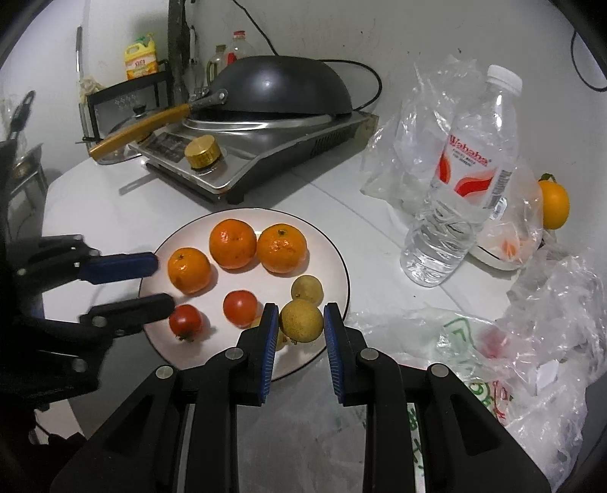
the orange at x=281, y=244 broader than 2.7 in no
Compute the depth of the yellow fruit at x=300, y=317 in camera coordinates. 4.6 in
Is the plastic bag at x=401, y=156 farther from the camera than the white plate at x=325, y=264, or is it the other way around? the plastic bag
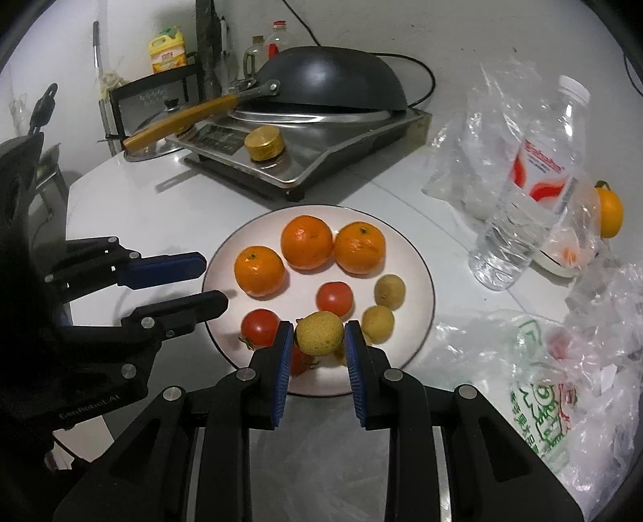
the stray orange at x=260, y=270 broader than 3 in no
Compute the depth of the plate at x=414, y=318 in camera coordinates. 6.7 in
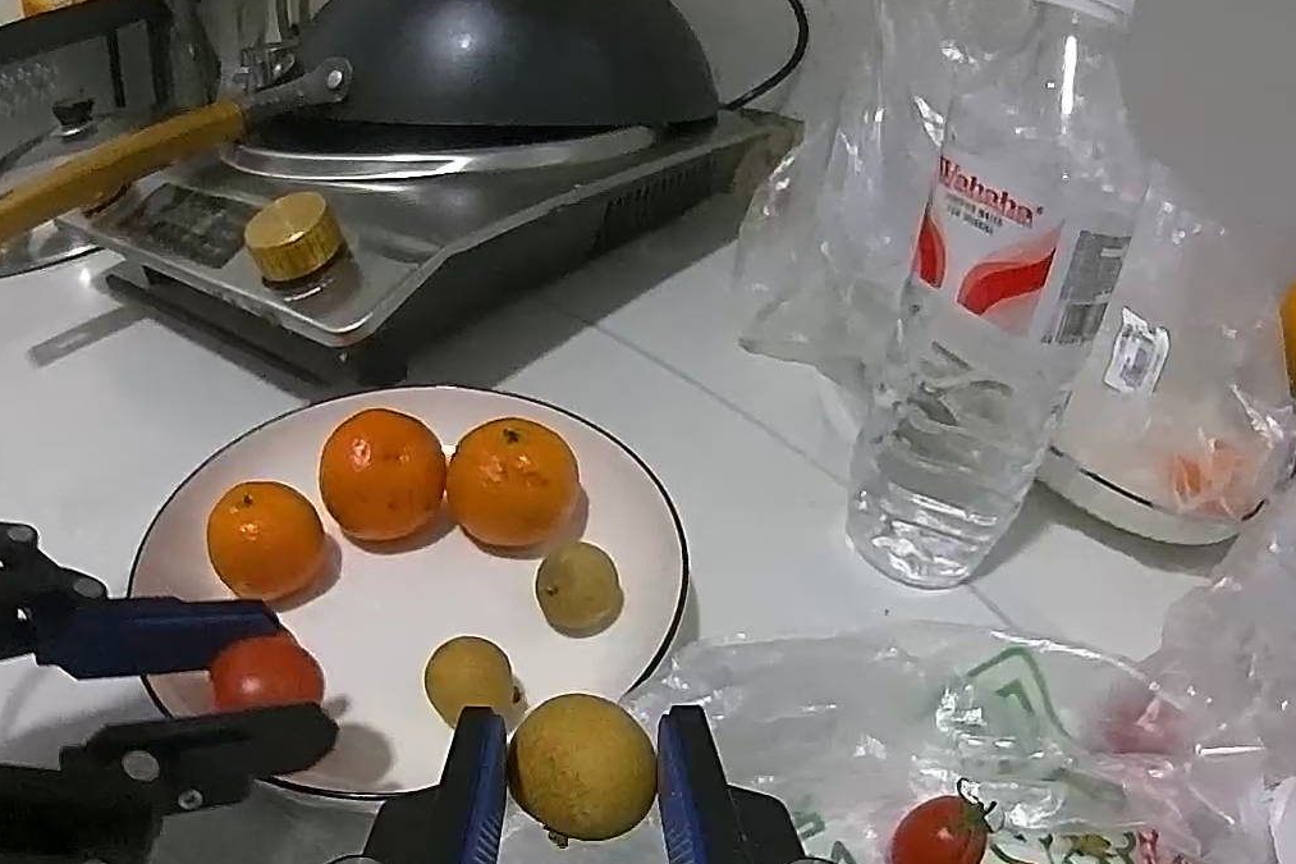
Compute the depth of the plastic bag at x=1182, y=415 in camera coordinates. 10.4 in
